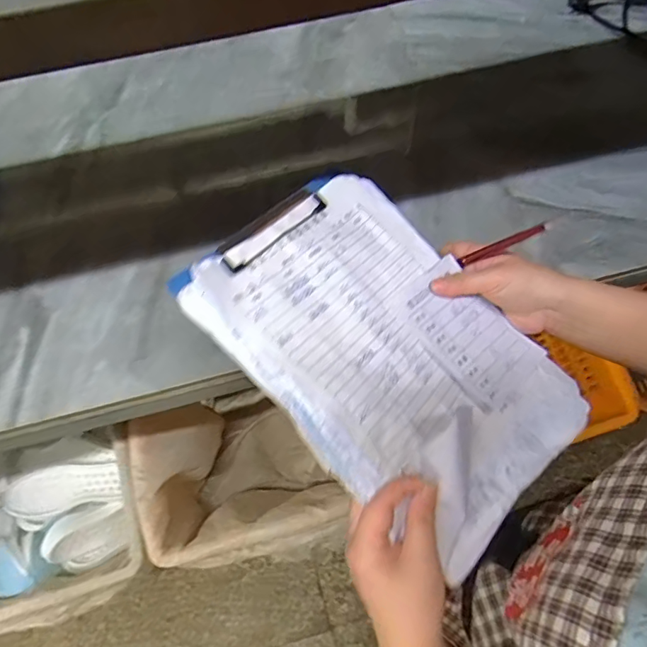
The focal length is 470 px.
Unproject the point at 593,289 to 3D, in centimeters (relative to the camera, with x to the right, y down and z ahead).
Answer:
(23.0, -2.9, 40.4)

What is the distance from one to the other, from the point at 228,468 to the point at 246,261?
0.851 metres

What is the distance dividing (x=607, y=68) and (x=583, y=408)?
0.647 m

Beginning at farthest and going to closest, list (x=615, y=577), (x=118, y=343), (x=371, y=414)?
(x=118, y=343), (x=371, y=414), (x=615, y=577)

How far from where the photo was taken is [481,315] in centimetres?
43.1

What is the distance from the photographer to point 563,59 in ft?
2.483

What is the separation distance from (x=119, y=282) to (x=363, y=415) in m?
0.357

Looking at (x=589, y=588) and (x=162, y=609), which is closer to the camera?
(x=589, y=588)

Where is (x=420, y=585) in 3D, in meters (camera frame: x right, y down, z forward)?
(0.064, 0.174, 0.315)

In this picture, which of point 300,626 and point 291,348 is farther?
point 300,626

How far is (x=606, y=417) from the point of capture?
0.918 m

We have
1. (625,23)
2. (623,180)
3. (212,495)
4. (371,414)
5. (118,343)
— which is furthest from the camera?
(212,495)

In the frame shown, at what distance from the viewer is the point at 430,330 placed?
16.25 inches

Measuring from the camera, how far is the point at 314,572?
1.237 m

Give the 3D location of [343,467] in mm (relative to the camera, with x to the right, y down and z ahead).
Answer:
(15, 105, 347)

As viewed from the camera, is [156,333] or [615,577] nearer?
[615,577]

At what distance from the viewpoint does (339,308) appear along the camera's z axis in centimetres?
39.9

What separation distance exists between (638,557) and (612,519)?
0.038 m

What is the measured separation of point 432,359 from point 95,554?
1.012 metres

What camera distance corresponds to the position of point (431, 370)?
40.1 centimetres

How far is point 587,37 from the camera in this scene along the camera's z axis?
0.802 metres

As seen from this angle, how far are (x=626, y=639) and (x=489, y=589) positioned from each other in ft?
0.936

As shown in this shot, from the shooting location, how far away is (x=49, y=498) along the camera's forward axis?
3.323ft
